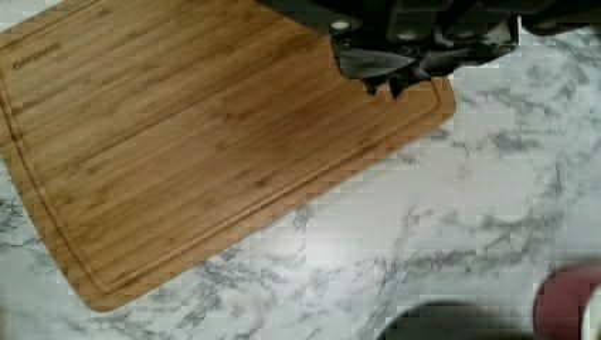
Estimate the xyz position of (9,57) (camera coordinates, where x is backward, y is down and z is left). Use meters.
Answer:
(-0.432, -0.107, 0.295)

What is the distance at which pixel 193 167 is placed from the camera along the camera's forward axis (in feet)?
1.374

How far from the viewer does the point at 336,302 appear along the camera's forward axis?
1.387ft

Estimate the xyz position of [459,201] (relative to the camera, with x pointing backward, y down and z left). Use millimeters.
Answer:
(-440, 36, -153)

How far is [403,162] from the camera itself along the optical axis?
1.453 feet

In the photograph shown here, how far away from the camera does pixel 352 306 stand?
1.388 ft

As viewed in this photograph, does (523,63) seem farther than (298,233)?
Yes

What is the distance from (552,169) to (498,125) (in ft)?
0.231

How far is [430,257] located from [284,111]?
203 millimetres

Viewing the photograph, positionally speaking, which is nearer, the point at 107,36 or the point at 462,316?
the point at 462,316

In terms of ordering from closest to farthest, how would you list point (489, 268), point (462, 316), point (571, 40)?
point (462, 316) → point (489, 268) → point (571, 40)

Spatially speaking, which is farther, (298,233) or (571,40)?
(571,40)

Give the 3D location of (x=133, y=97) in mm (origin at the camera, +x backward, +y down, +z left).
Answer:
(-427, -67, 169)

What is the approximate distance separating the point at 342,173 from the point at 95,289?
25.6cm

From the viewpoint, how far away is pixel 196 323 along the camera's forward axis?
416mm

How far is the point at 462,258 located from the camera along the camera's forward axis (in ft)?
1.424

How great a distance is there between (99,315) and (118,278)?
0.041 meters

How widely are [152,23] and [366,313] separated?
1.167 feet

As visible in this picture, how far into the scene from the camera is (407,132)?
434mm

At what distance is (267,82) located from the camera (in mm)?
432

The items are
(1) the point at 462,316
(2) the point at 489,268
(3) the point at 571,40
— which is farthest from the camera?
(3) the point at 571,40

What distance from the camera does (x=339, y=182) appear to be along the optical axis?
428 millimetres

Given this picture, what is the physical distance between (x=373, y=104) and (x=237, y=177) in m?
0.152
